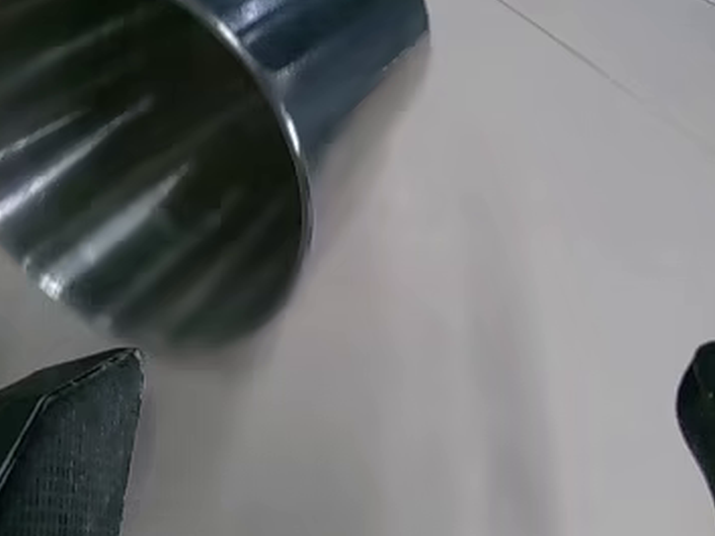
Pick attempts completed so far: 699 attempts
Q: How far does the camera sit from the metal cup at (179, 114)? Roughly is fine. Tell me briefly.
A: The metal cup at (179, 114) sits about 162 mm away.
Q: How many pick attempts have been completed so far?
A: So far, 699 attempts have been completed.
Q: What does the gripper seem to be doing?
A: Probably reaching to pick something up
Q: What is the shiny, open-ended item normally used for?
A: It is normally used for holding drinks.
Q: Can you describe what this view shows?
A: A shiny metal cup lies on its side on a pale, smooth surface, with its open end facing the camera. Dark gripper fingers show at the lower left and right edges. A thin line runs across the surface at the upper right.
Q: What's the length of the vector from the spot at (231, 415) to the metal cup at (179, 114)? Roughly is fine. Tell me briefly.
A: Roughly 63 mm.
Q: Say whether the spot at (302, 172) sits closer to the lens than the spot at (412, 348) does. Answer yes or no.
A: yes
